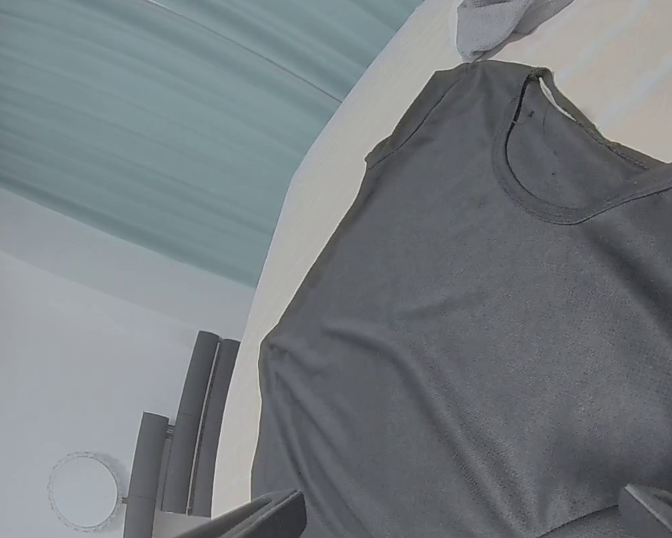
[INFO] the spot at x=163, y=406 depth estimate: 222.0 cm
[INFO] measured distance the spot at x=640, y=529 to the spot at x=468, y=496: 10.8 cm
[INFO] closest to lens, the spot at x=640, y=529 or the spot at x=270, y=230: the spot at x=640, y=529
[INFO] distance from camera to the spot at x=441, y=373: 20.3 cm
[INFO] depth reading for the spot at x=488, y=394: 16.2 cm
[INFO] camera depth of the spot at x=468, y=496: 14.2 cm
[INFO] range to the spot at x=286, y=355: 52.8 cm
